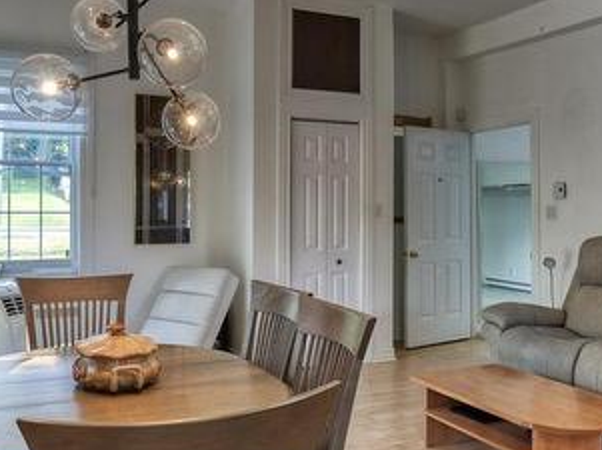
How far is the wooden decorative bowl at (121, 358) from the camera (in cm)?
173.0
